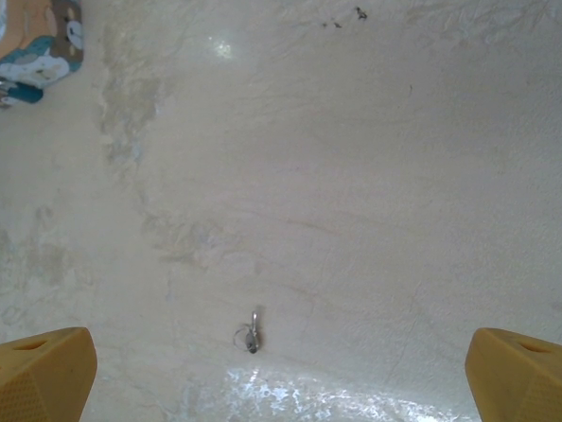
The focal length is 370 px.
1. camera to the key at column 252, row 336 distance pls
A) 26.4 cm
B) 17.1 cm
A)
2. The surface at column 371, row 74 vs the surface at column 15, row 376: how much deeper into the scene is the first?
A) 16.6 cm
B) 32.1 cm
A)
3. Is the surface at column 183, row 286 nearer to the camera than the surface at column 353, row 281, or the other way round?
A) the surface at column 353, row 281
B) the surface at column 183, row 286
A)
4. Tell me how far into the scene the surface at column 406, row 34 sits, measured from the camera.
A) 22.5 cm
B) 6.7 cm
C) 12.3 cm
A)
